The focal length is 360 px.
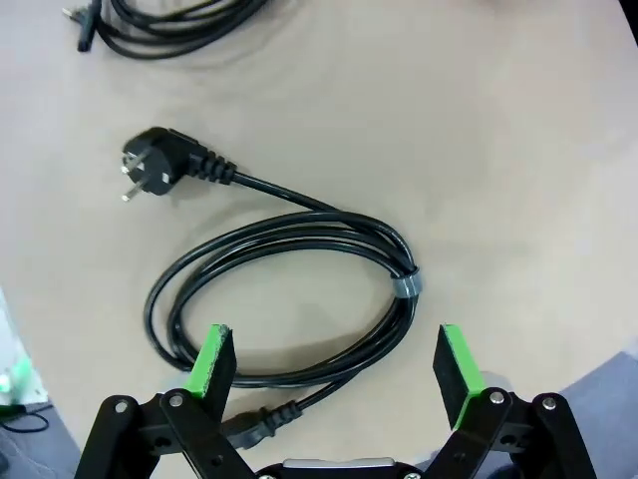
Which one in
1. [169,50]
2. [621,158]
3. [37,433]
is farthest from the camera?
[37,433]

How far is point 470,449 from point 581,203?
23.4 centimetres

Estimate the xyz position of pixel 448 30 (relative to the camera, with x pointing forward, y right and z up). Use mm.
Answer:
(195, 83, 145)

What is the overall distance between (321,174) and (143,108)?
11.9 centimetres

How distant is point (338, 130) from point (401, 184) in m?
0.049

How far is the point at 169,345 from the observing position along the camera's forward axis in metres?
0.206

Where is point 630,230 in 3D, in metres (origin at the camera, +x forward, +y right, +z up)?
(0.230, 0.271, 0.018)

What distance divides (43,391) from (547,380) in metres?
0.582

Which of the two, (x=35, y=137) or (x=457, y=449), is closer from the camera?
(x=457, y=449)

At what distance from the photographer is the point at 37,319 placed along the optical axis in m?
0.202

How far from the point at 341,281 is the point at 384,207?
5.2 centimetres

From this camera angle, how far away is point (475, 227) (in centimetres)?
21.7

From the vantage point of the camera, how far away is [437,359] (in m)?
0.140

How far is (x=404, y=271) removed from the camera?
202mm

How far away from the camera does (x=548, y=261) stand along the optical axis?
8.90 inches

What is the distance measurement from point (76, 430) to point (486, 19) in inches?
17.51

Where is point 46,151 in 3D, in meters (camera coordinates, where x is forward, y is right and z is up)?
(0.186, -0.188, 0.068)

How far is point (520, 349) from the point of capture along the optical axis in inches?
9.27

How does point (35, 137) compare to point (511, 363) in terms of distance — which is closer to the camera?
point (35, 137)

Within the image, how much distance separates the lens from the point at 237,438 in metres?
0.204

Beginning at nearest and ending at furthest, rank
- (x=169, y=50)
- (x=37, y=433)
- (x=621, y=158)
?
1. (x=169, y=50)
2. (x=621, y=158)
3. (x=37, y=433)

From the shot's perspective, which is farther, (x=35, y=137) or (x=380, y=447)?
(x=380, y=447)

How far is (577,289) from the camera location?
23.3 centimetres
